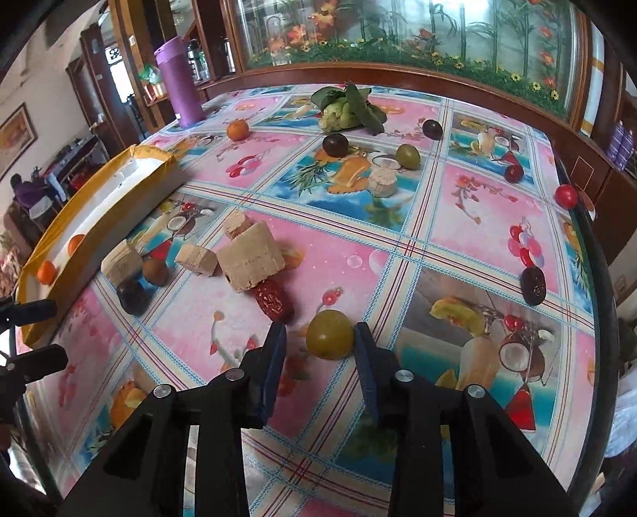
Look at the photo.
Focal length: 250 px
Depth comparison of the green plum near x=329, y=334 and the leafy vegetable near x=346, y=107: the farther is the leafy vegetable.
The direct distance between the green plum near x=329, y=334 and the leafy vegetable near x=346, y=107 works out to twenty-seven centimetres.
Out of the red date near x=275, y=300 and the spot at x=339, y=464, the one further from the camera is the red date near x=275, y=300.
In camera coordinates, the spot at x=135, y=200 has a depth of twenty centimetres.
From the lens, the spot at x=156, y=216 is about twenty-two centimetres away.
